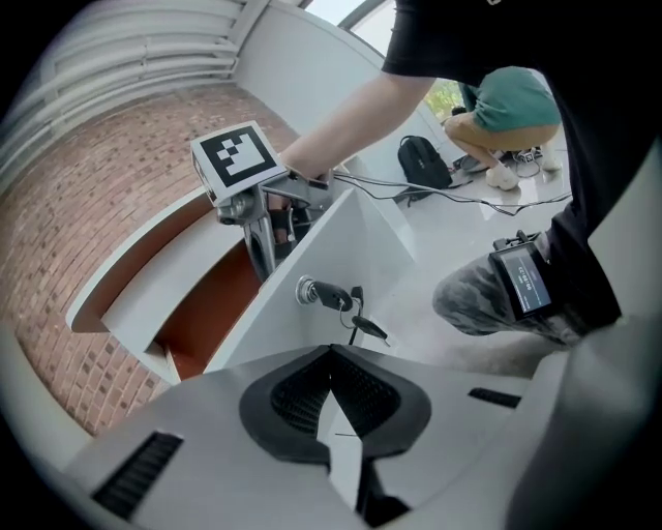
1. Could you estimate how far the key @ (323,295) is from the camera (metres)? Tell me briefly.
Close to 0.10 meters.
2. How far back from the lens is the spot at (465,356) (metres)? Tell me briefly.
About 0.38 meters from the camera.
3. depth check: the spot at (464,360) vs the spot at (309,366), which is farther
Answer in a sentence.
My answer is the spot at (464,360).
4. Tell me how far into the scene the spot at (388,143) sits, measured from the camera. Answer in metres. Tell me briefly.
Looks like 1.24 meters.
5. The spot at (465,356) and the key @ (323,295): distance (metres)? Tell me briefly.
Straight line: 0.59 meters.
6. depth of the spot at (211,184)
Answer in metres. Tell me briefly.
Estimated at 0.10 meters.
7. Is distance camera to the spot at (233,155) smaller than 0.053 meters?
nope
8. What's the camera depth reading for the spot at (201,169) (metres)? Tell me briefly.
Approximately 0.09 meters.
